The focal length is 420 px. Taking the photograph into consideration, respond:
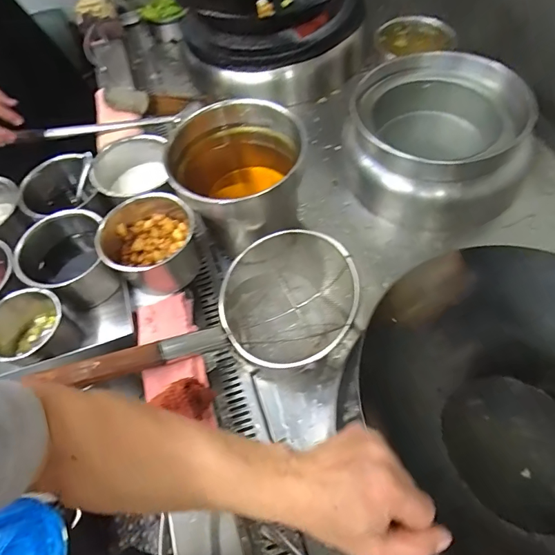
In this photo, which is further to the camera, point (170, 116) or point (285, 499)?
point (170, 116)

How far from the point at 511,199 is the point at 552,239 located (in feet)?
0.36

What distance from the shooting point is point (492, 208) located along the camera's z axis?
2.670ft

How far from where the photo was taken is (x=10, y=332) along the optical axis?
27.77 inches

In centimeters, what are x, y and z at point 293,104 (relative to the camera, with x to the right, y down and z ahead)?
(4.1, -45.8, 110.3)

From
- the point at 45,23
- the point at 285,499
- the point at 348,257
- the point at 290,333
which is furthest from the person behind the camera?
the point at 45,23

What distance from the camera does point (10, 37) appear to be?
42.39 inches

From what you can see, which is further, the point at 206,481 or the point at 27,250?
the point at 27,250

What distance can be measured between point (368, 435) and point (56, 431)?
0.793 feet

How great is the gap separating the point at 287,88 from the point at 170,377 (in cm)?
80.2

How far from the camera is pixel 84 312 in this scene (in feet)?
2.46

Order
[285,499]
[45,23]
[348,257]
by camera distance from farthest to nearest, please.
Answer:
1. [45,23]
2. [348,257]
3. [285,499]

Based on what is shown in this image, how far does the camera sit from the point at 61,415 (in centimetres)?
32.0

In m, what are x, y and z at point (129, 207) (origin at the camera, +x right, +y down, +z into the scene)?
(-0.253, -0.120, 0.712)

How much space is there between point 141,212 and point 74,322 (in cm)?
22.9

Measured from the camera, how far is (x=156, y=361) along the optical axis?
2.050ft

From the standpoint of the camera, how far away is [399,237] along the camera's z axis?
91.0 cm

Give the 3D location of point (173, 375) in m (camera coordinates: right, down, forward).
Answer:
(-0.158, 0.148, 0.632)

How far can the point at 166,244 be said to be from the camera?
75.2 centimetres

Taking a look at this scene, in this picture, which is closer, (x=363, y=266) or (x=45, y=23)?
(x=363, y=266)

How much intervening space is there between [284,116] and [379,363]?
438mm

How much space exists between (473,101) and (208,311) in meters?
0.67

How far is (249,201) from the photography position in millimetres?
645
